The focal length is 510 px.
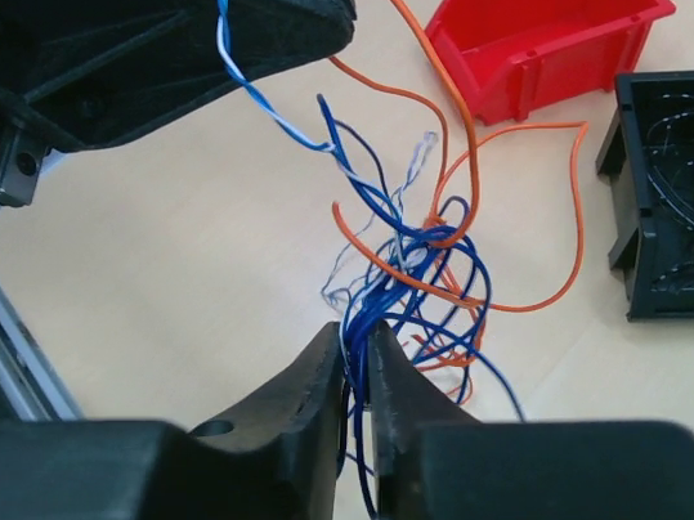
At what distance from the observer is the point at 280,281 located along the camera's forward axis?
1.444 feet

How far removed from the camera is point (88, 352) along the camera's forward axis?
0.448m

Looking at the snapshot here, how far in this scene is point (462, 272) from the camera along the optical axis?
0.406 m

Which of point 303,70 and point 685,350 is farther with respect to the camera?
point 303,70

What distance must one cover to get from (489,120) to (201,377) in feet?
1.102

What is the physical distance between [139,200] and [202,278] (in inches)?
4.83

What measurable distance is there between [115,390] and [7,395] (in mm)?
99

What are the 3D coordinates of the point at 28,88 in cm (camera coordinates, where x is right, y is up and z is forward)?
(-7.6, 4.1, 12.6)

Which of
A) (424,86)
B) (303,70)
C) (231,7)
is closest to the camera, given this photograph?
(231,7)

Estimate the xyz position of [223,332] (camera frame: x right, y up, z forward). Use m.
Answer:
(-0.103, -0.061, 0.429)

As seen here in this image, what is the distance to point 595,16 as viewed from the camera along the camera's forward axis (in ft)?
1.556

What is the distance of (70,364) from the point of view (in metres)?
0.446

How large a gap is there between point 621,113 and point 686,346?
17.4 centimetres

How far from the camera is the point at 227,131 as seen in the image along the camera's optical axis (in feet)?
1.746

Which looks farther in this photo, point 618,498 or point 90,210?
point 90,210

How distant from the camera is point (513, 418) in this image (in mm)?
351

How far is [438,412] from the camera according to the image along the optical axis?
8.0 centimetres

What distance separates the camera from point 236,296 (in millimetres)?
442

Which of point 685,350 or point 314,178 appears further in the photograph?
point 314,178

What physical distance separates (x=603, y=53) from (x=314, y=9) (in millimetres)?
386

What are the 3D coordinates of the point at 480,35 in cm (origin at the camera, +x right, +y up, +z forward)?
(13.3, 22.2, 49.7)

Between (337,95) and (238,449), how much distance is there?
51.6 centimetres

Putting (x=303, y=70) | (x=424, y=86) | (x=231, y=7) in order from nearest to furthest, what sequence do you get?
(x=231, y=7)
(x=424, y=86)
(x=303, y=70)
